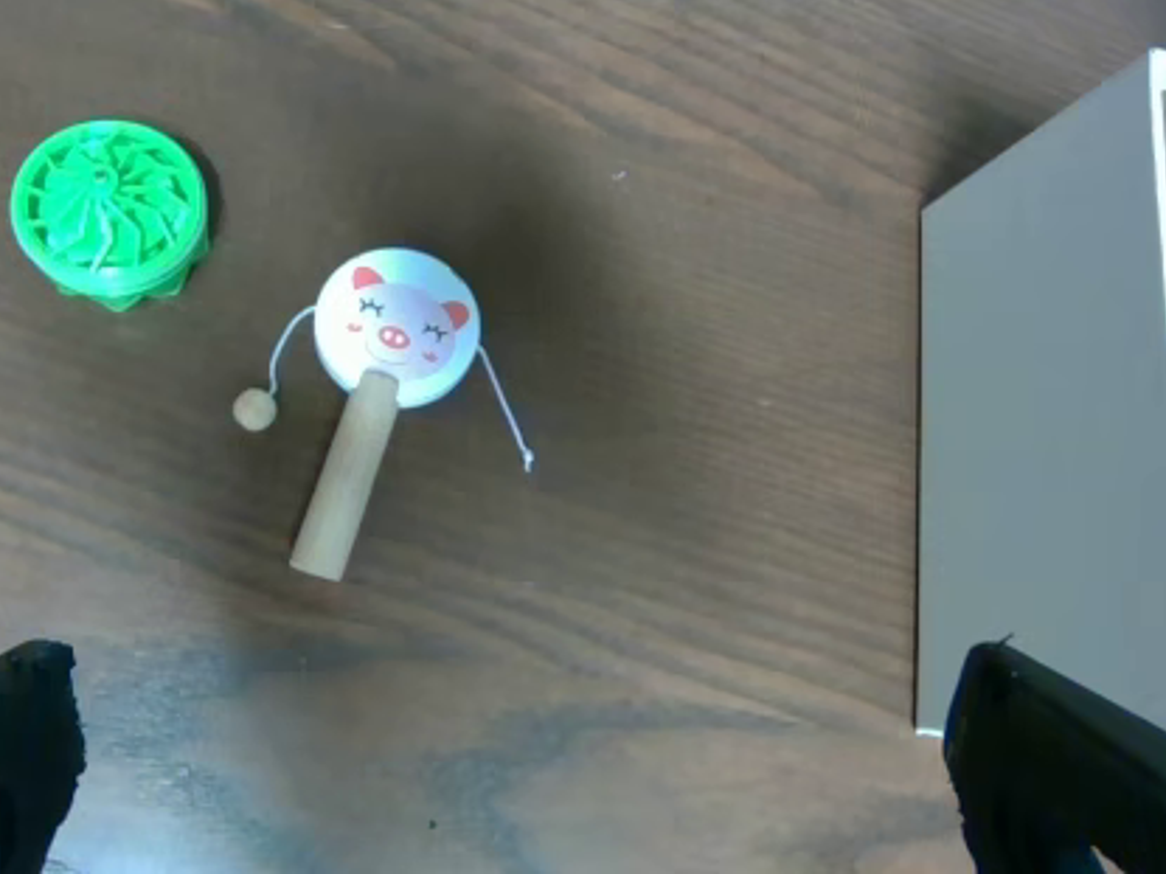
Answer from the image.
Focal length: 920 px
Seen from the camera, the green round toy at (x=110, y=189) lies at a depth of 25 centimeters.
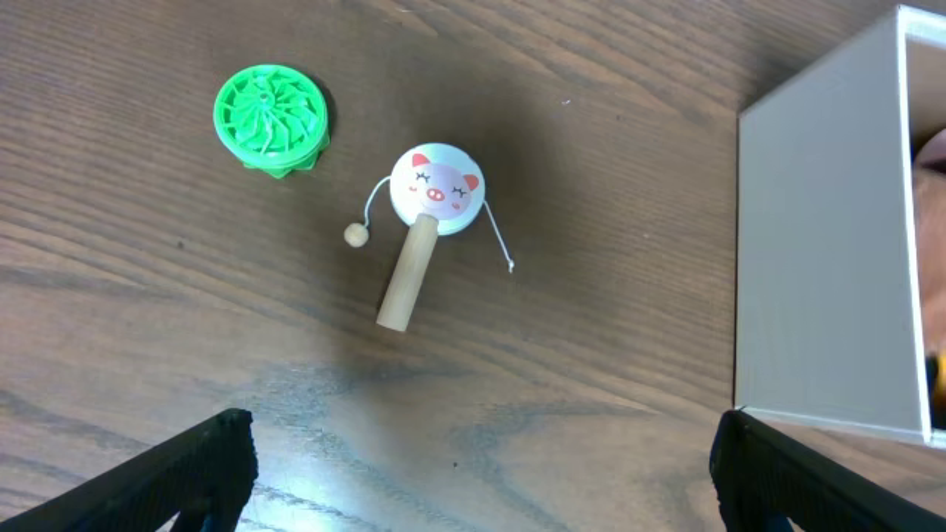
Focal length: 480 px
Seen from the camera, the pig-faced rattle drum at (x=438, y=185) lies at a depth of 25 centimeters.
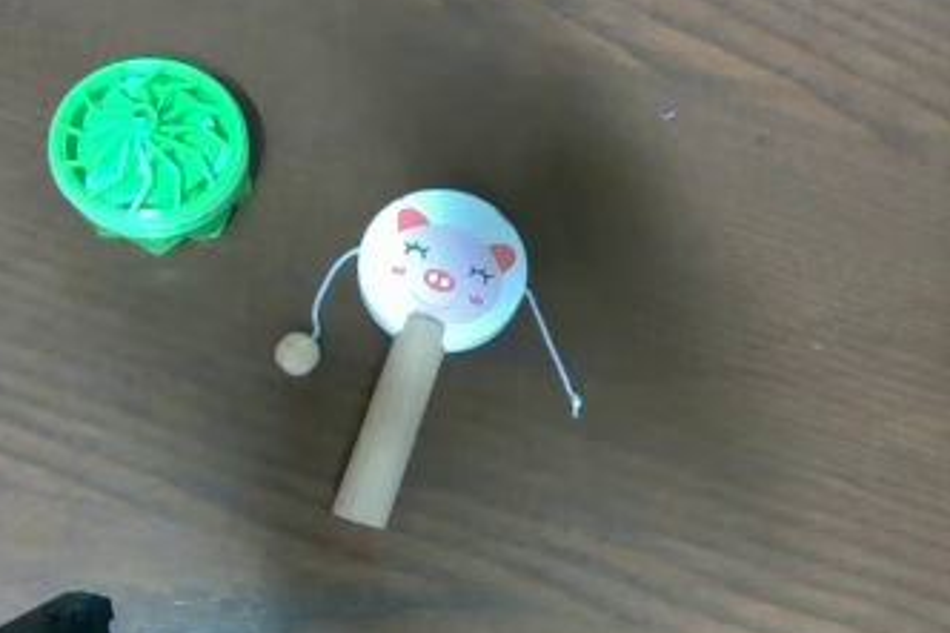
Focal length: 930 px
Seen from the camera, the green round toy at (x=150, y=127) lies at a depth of 25 centimeters.
